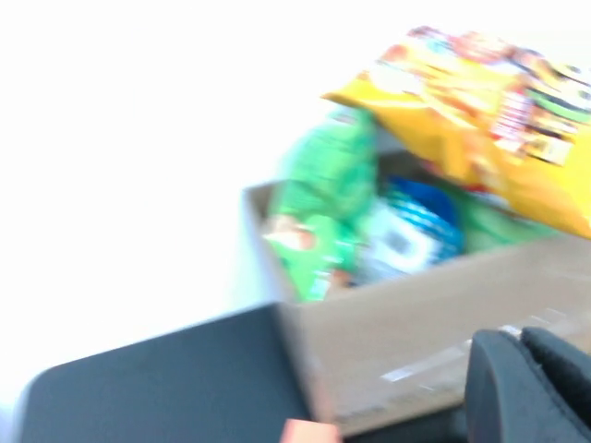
Query: Which is at less depth: point (455, 177) or point (183, 361)?
Result: point (455, 177)
Query: Say the depth of point (316, 428). No need to be exact.
Result: 0.46 m
Query: Is point (93, 110) more than 0.2 m from where the picture was taken? Yes or no?
Result: yes
Query: How far away from the viewer does point (488, 113) sit? No need to be exact.
Result: 0.40 m
Query: How far apart, point to point, are point (455, 177) and point (316, 428)? No need to be exact.
Result: 0.23 m
Query: what is distance between point (93, 110) and point (183, 361)
No need to be exact.
Result: 0.28 m
Query: What's the camera depth reading for point (332, 312)? No need to be exact.
Result: 0.41 m
Query: How far away from the viewer does point (488, 220) sit? No need to be exact.
Result: 0.45 m
